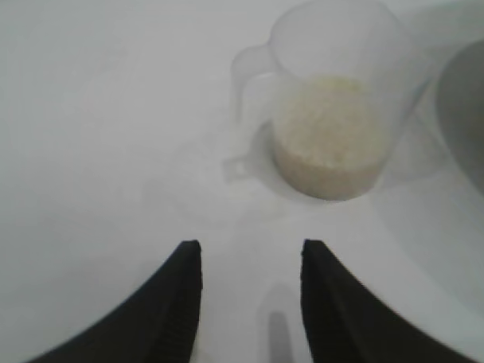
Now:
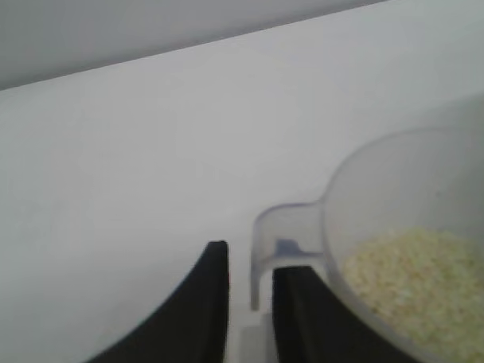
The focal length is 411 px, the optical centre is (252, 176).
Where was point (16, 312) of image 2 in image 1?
[105, 109]
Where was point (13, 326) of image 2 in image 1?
[105, 115]
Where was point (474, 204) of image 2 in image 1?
[416, 76]
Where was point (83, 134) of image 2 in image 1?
[138, 9]
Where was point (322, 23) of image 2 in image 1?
out of view
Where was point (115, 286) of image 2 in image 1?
[168, 101]
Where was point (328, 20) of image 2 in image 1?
out of view
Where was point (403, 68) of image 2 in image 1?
out of view
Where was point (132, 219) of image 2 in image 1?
[178, 66]
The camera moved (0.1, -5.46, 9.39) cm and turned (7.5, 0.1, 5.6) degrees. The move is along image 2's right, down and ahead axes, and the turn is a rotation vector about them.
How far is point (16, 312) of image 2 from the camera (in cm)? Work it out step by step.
Match in image 1: (105, 109)
Lens distortion: small
Without the rotation = (105, 109) rotated by (-7.5, -0.1, -5.6) degrees = (103, 178)
Disparity in y = 178 - 312 = -134 px
Pixels from centre = 178 - 176 = 2 px
Depth = (focal length * move down - pixels from centre * move ahead) / disparity = (411 * (-5.46) - 2 * 9.39) / (-134) = (-2244.06 - 18.78) / (-134) = -2262.84 / (-134) = 16.9 cm
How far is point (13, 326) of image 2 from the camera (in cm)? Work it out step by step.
Match in image 1: (105, 115)
Lens distortion: small
Without the rotation = (105, 115) rotated by (-7.5, -0.1, -5.6) degrees = (103, 184)
Disparity in y = 184 - 326 = -142 px
Pixels from centre = 184 - 176 = 8 px
Depth = (focal length * move down - pixels from centre * move ahead) / disparity = (411 * (-5.46) - 8 * 9.39) / (-142) = (-2244.06 - 75.12) / (-142) = -2319.18 / (-142) = 16.3 cm
